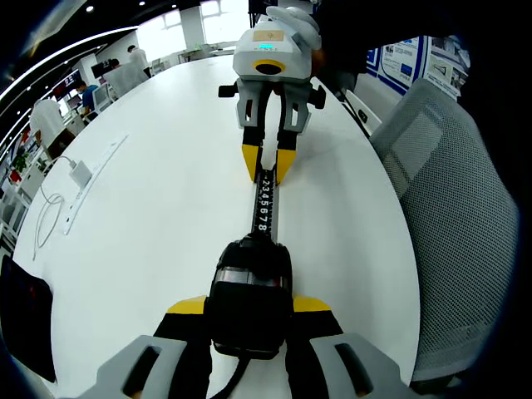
Which is at a greater distance from the camera, the spot at 209,283 or the case located at 249,292?
the spot at 209,283
What's the camera depth reading for the spot at 138,128? I need it in meters.
0.359 m
What's the distance to the spot at 347,133 from the camera position? I need it in meters.
0.295 m
